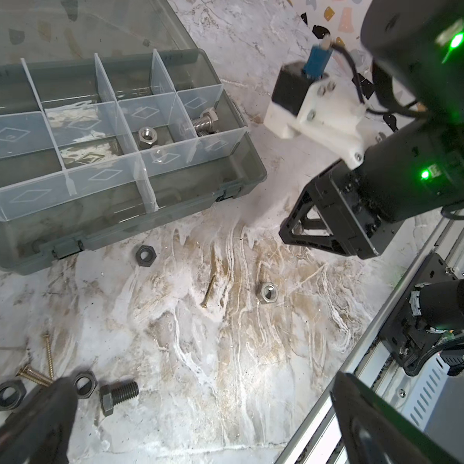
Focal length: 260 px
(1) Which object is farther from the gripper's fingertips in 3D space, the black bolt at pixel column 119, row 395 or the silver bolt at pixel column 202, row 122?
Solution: the silver bolt
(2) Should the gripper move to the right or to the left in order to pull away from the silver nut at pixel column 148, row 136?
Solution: right
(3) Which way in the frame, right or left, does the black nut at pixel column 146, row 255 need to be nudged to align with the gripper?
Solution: right
